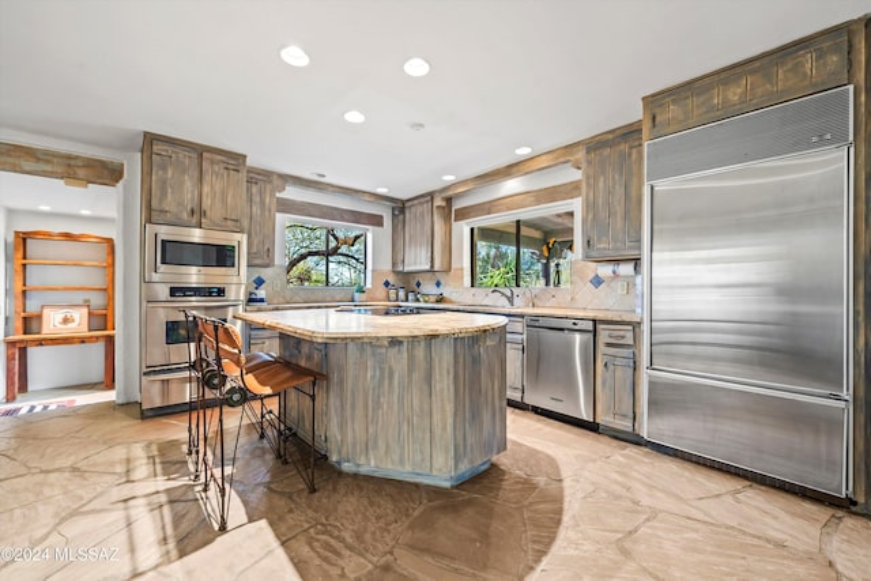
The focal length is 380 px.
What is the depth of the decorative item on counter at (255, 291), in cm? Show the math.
Endpoints: (256, 275), (257, 304)
Actual size ≈ 33.5 cm
Size in pixels = √((257 − 256)² + (304 − 275)²) = 29 px
Distance from the camera = focal length × actual size / size in pixels = 380 × 33.5 / 29 = 439.0 cm
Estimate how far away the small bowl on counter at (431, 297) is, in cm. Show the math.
Endpoints: (417, 297), (445, 298)
Actual size ≈ 39.6 cm
Size in pixels = √((445 − 417)² + (298 − 297)²) = 28 px
Distance from the camera = focal length × actual size / size in pixels = 380 × 39.6 / 28 = 537.4 cm
